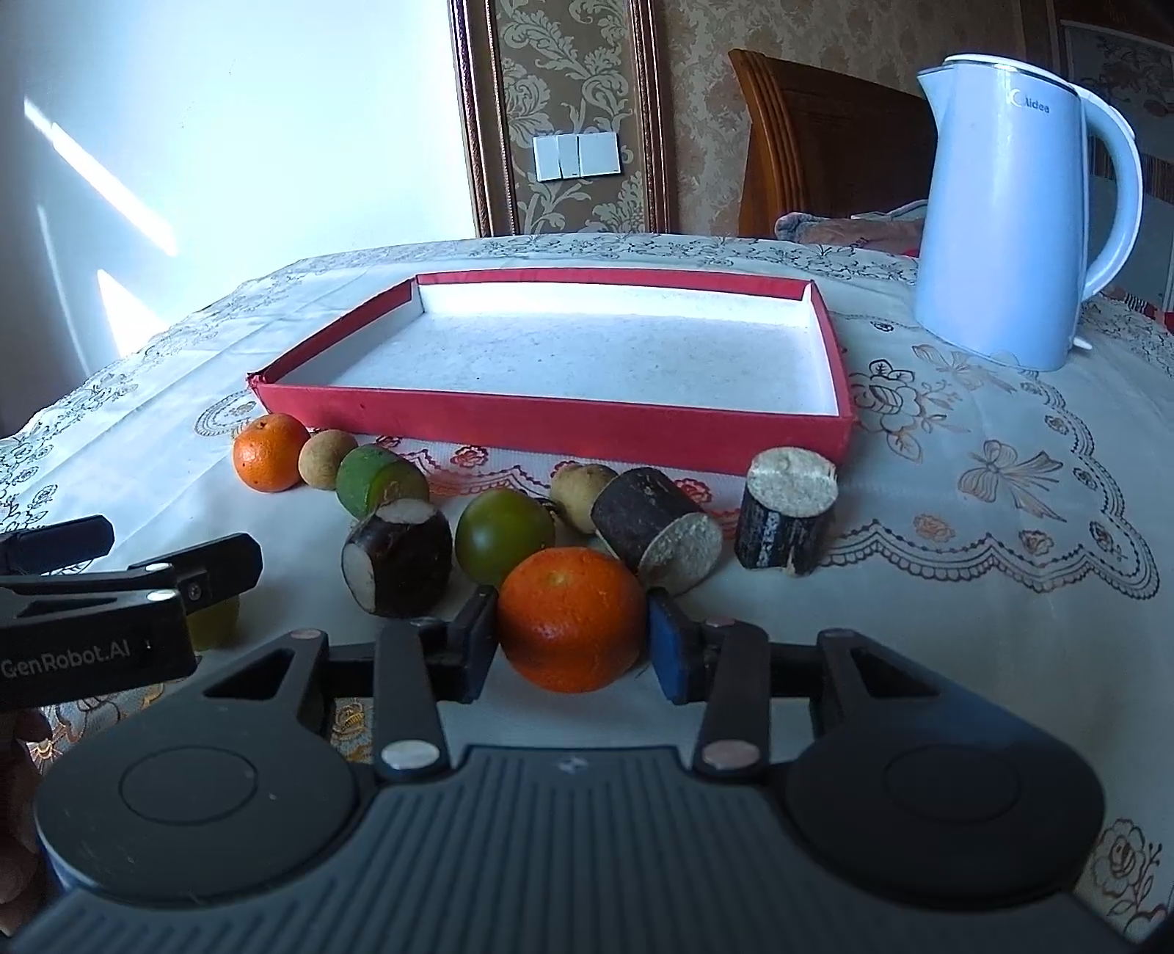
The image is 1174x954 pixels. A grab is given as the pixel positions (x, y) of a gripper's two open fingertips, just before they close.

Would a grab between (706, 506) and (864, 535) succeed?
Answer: Yes

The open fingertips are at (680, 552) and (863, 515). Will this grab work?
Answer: No

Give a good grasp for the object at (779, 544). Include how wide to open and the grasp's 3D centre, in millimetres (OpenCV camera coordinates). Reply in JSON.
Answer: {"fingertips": [[712, 512], [856, 542]], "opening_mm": 55, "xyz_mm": [78, 23, 187]}

